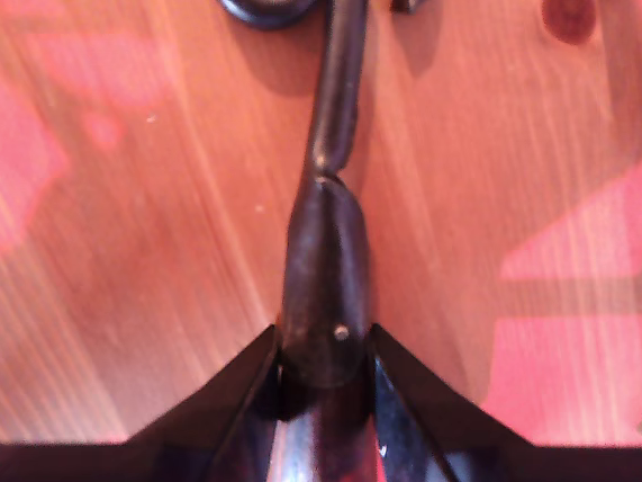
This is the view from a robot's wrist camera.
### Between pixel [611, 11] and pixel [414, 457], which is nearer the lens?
pixel [414, 457]

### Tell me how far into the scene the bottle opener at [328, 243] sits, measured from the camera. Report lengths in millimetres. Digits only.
109

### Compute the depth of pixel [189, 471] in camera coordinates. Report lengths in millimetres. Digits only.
66

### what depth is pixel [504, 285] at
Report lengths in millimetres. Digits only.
139

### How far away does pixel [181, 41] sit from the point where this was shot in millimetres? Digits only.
114

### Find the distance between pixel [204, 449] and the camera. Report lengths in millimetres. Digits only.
74

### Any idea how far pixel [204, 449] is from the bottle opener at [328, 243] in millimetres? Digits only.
50

